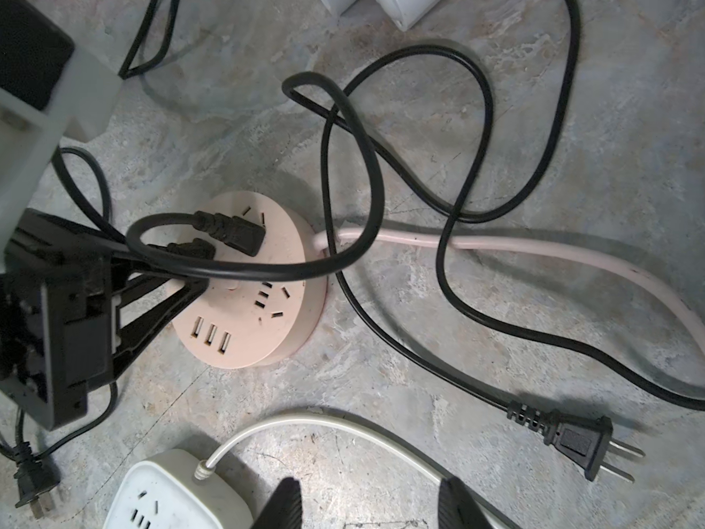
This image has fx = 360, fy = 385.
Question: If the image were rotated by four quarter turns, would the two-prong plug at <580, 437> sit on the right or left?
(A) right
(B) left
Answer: (A)

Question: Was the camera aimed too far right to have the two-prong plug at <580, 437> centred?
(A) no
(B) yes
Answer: (A)

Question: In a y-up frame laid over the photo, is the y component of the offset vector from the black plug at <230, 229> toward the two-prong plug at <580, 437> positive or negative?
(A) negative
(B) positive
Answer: (A)

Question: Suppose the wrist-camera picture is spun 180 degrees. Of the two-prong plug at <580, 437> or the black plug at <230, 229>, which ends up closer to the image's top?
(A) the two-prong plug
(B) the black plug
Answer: (A)

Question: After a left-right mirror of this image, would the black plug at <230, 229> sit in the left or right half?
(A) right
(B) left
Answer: (A)

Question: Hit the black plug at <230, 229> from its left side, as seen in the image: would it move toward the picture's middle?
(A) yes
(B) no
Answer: (A)

